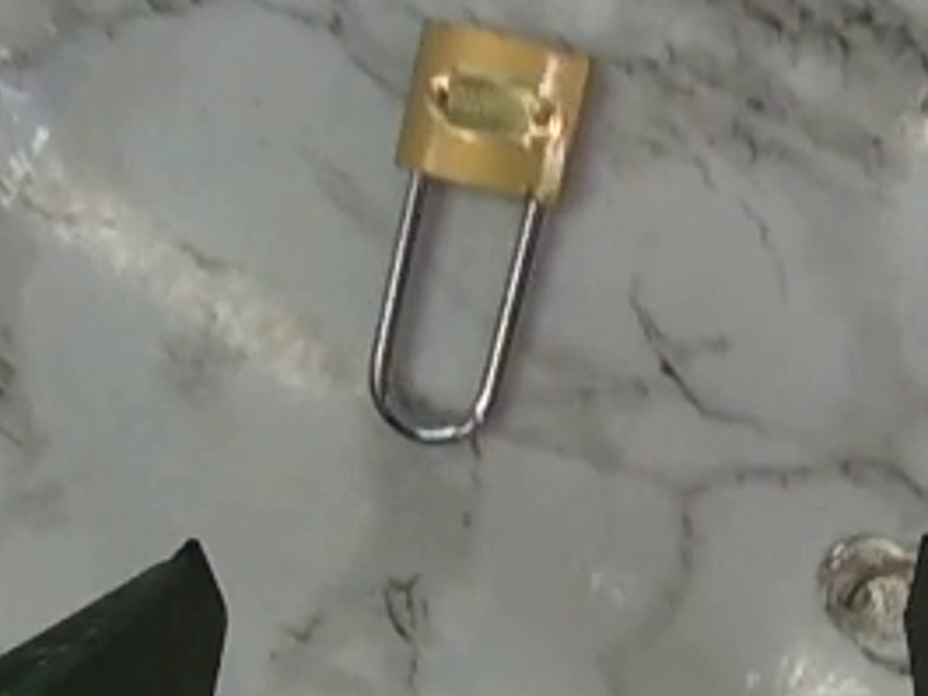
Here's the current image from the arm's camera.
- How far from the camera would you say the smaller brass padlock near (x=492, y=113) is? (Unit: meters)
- 0.233 meters
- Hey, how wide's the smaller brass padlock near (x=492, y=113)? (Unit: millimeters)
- 25 millimeters
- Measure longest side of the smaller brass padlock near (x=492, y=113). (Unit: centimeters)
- 7.5 centimeters
